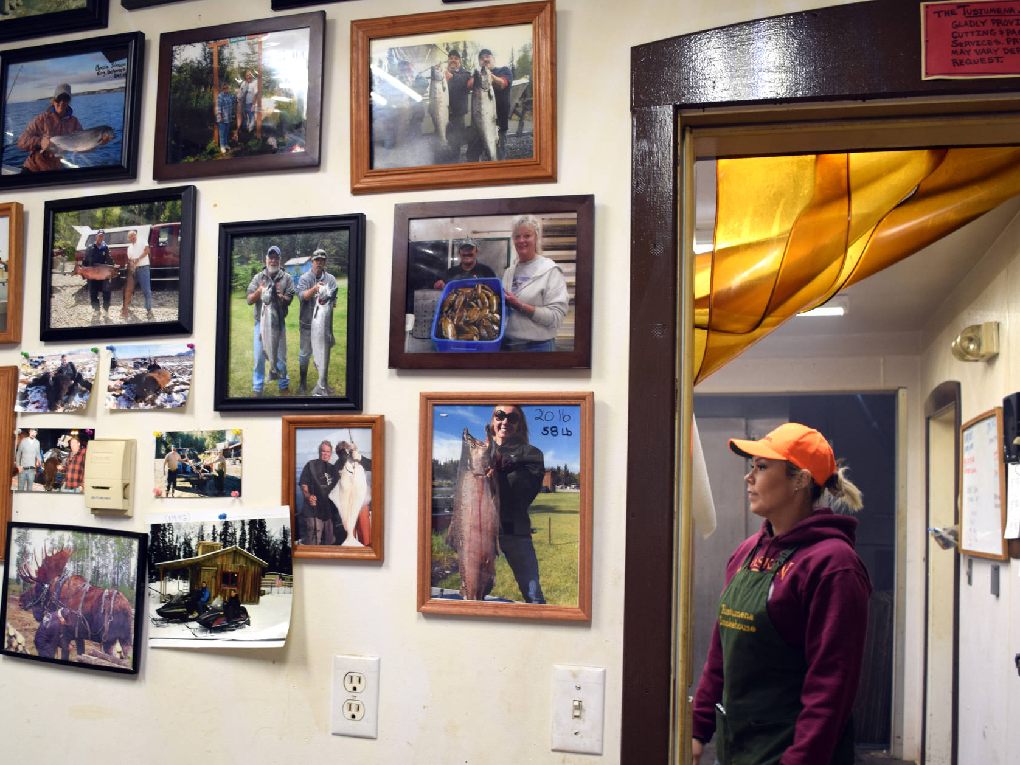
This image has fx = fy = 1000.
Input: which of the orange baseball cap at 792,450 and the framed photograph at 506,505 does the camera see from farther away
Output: orange baseball cap
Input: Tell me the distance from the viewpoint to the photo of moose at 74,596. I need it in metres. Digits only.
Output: 1.49
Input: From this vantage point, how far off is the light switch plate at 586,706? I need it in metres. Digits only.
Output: 1.30
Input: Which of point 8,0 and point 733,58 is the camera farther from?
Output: point 8,0
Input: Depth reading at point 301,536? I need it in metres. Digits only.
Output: 1.41
